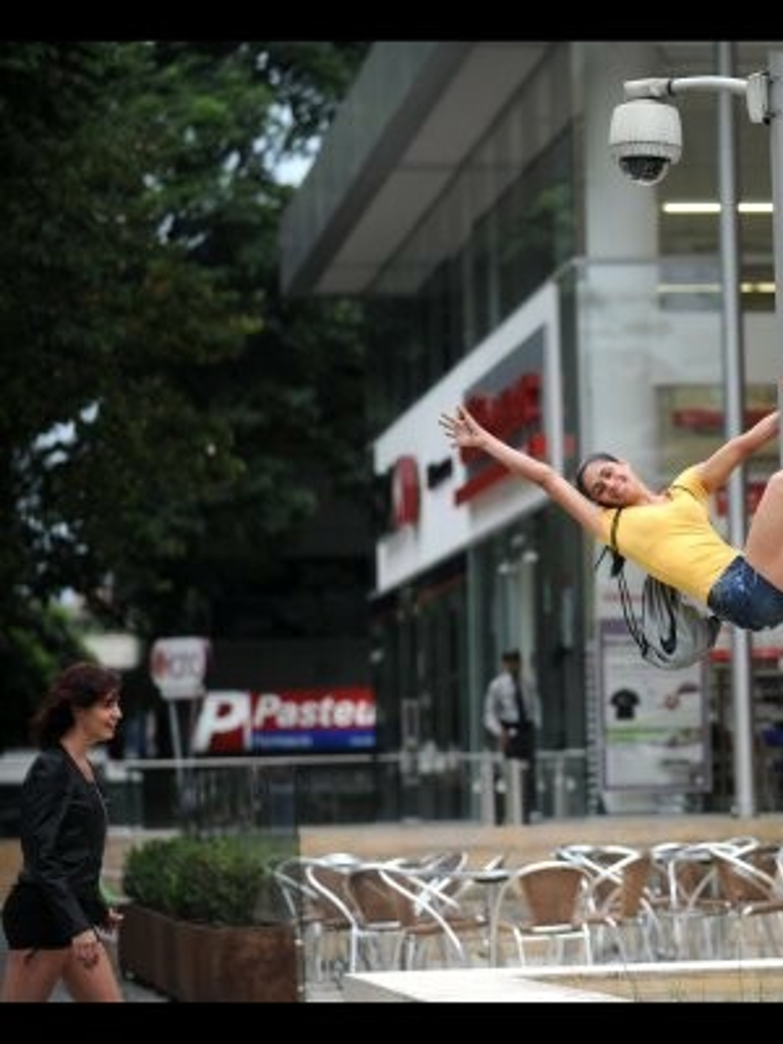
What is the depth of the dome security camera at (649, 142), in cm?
1252.3
